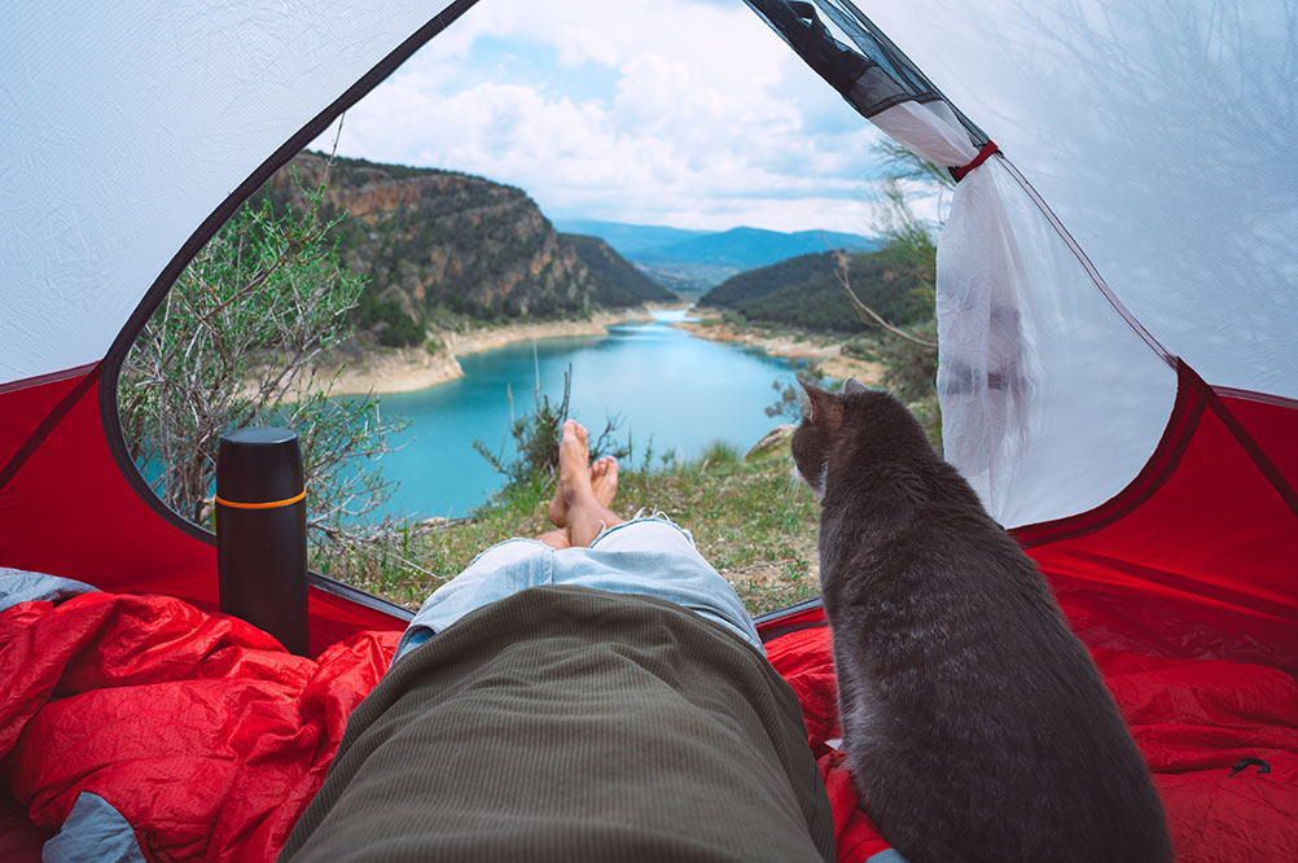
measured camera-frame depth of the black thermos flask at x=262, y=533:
90.6 centimetres.
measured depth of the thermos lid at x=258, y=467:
88.8 centimetres.
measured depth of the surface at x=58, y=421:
96.1 centimetres.
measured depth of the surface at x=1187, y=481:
98.1 centimetres.
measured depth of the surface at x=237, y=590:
93.2 centimetres.
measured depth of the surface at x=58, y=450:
96.6 centimetres.
